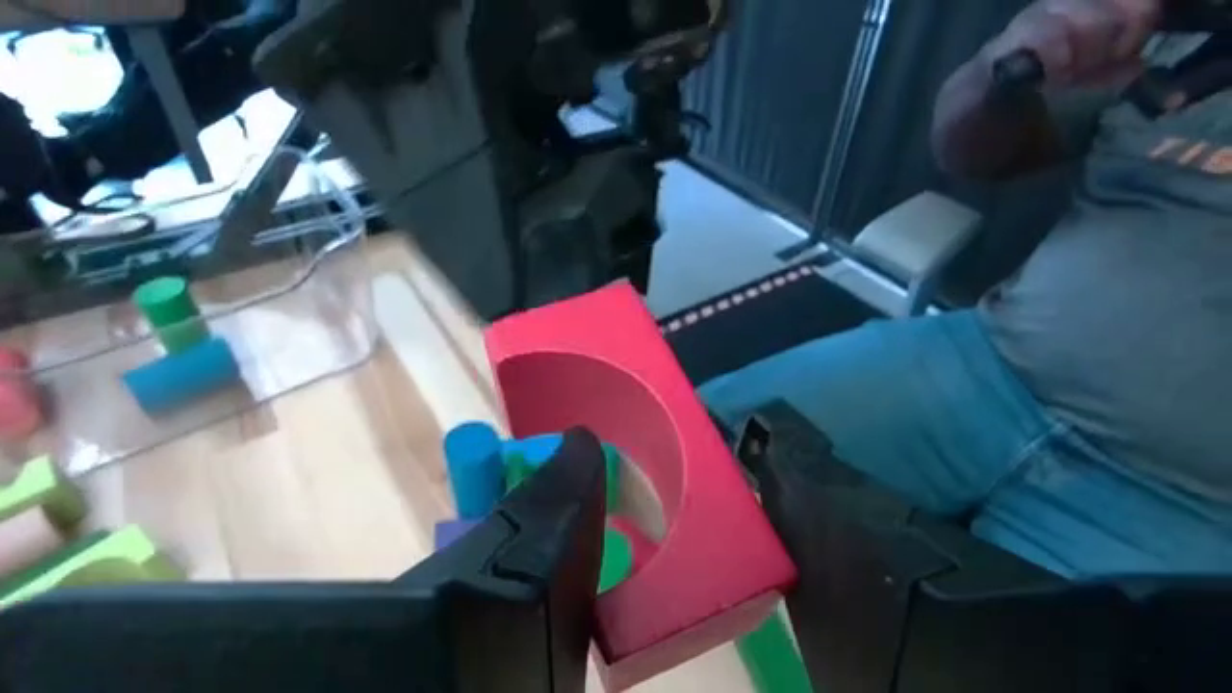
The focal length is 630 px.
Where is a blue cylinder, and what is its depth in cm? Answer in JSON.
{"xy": [195, 372], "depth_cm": 40.4}
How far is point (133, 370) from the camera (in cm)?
38.1
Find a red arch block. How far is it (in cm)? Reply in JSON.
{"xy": [580, 355], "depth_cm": 10.7}
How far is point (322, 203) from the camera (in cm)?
54.1
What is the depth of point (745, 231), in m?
2.28
